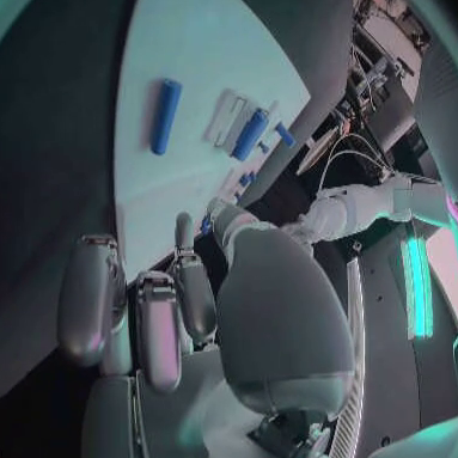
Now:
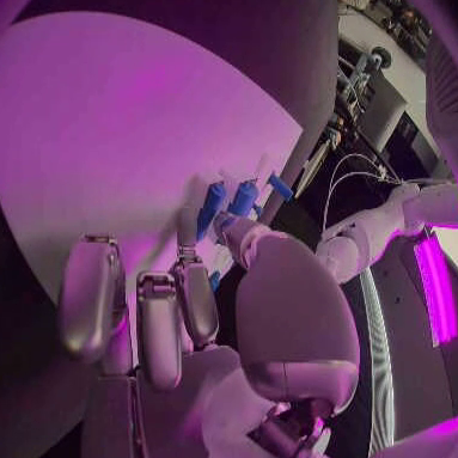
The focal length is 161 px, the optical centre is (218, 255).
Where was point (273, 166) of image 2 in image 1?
[282, 117]
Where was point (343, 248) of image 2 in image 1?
[334, 209]
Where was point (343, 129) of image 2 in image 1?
[352, 117]
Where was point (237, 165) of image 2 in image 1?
[255, 98]
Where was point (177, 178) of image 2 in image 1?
[218, 84]
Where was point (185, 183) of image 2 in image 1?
[221, 91]
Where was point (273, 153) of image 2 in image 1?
[282, 104]
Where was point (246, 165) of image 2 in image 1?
[262, 102]
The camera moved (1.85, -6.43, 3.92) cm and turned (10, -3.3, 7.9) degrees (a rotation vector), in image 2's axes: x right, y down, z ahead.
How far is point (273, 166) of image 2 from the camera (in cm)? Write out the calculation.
In image 1: (282, 117)
Lens distortion: too large to triangulate
Estimated depth ≈ 23.6 cm
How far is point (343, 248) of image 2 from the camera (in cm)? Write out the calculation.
In image 1: (334, 209)
Lens distortion: too large to triangulate
Estimated depth ≈ 28.2 cm
